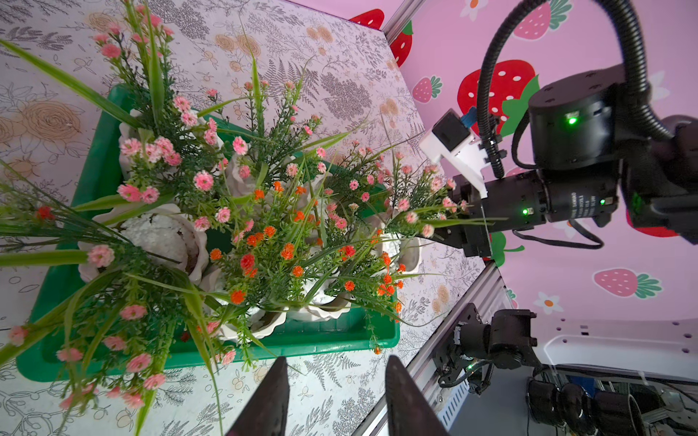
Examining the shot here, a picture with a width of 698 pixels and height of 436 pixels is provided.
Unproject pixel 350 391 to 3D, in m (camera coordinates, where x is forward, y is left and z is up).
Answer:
(0.349, -0.014, -0.221)

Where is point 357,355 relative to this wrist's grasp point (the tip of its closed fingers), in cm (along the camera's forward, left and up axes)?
(27.3, -2.6, -13.3)

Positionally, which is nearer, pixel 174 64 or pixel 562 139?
pixel 562 139

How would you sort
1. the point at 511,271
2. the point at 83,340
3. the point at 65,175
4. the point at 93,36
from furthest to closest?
1. the point at 511,271
2. the point at 93,36
3. the point at 65,175
4. the point at 83,340

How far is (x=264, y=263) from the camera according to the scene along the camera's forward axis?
18.2cm

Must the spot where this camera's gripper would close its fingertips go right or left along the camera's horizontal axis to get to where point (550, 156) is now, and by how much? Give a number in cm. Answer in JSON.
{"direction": "right", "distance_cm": 18.5}

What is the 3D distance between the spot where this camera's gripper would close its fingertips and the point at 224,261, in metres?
0.123

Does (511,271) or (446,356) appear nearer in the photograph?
(446,356)

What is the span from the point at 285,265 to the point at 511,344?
1.431 ft

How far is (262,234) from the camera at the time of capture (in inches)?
7.02

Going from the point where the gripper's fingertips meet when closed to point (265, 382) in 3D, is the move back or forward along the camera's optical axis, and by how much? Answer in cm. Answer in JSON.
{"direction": "back", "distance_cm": 1.7}

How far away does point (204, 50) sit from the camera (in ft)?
1.200

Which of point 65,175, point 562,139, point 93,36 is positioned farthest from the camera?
point 93,36

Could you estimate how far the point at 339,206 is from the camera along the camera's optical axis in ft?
0.874

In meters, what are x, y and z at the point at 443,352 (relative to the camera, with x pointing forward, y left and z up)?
(0.474, -0.201, -0.230)

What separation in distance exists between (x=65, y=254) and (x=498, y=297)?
80.2 cm

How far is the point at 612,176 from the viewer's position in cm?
19.6

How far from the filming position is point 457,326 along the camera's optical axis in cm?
51.3

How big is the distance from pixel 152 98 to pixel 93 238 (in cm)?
10.2

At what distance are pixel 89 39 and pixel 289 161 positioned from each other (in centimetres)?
28.0

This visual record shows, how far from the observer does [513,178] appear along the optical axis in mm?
260

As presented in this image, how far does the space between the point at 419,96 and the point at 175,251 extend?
77.3 centimetres

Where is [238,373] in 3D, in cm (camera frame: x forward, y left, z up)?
(27.8, 11.6, -15.7)

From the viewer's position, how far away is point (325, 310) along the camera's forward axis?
282 mm

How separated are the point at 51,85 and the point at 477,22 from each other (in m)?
0.815

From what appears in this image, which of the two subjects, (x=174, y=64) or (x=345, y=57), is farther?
(x=345, y=57)

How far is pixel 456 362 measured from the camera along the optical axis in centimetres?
47.8
